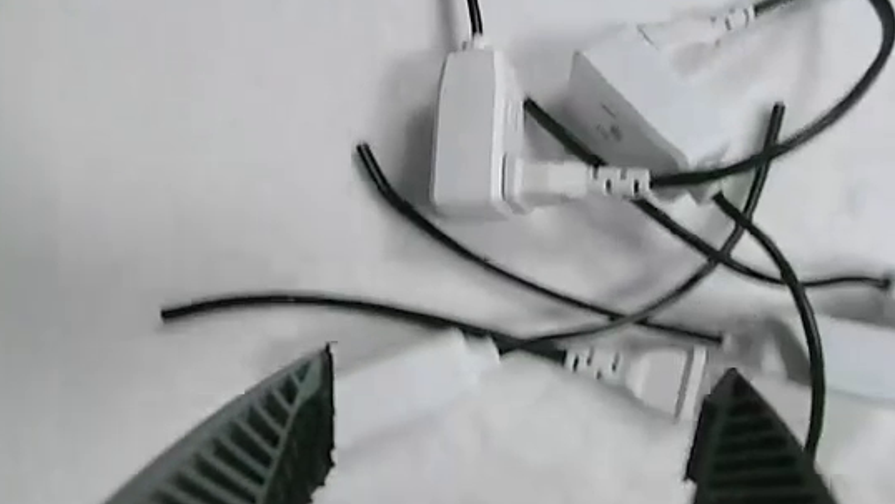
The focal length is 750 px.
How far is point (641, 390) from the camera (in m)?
0.21
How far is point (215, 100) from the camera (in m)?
0.22
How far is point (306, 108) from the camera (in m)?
0.22
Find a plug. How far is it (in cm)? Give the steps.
Pixel: (479, 102)
Edges: (473, 217), (482, 41)
Size in the image = √((482 − 473)² + (217 − 41)²) = 176 px
True size ≈ 4.8 cm
Distance = focal length × true size ÷ size in the image = 750 × 4.8 ÷ 176 = 20.5 cm
